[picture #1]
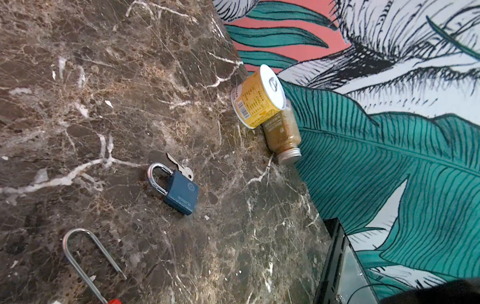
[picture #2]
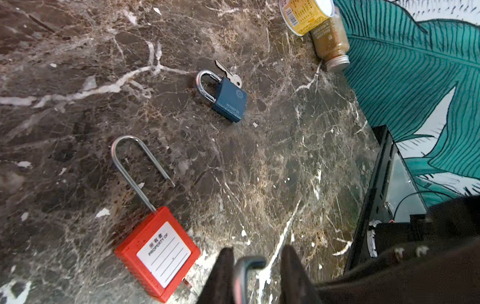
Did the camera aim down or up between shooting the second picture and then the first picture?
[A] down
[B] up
[B] up
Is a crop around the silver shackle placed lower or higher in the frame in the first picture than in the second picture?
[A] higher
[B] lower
[B] lower
